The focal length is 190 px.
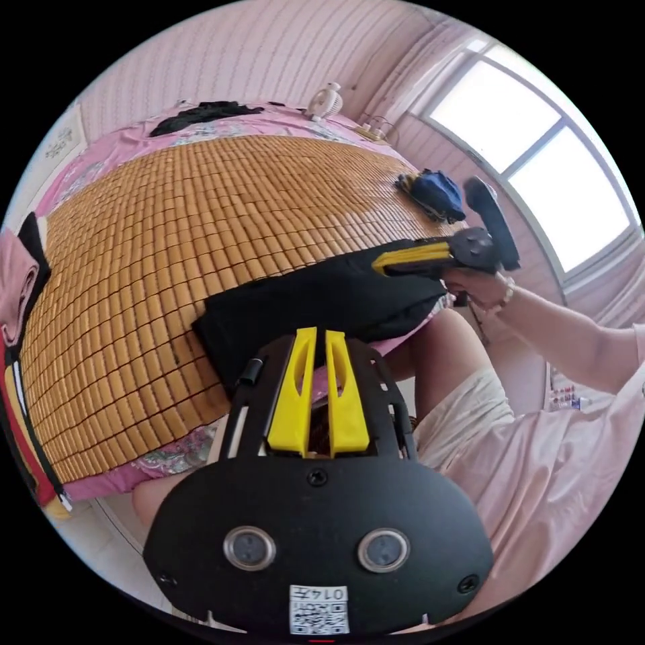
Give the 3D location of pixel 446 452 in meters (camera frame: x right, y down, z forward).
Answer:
(0.200, 0.203, 0.231)

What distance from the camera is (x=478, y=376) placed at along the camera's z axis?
30.7cm

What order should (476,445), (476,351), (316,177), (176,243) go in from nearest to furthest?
(476,445) < (176,243) < (476,351) < (316,177)

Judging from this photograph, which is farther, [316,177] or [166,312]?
[316,177]

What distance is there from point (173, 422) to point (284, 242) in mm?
359

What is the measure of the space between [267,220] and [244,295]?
200 millimetres

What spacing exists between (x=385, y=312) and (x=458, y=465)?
0.984 feet

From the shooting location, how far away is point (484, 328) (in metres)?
1.595

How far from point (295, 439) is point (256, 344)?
21.1cm

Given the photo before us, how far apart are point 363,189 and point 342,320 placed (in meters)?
0.536

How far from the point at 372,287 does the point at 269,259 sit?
20.4 cm

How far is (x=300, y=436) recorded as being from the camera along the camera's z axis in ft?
0.202

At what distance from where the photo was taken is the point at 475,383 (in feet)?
0.982

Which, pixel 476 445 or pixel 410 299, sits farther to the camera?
pixel 410 299

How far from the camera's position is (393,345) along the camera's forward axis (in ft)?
1.285

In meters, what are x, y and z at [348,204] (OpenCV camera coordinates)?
(0.069, -0.360, 0.476)

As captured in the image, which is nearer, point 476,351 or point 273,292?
point 273,292

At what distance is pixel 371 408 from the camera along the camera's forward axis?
7.2cm

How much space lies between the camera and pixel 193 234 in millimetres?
281

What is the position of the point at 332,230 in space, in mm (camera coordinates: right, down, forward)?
(20, -230, 409)

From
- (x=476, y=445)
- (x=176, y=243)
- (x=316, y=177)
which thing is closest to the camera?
(x=476, y=445)

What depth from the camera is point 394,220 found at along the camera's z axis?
534 millimetres

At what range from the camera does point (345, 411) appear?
0.071m
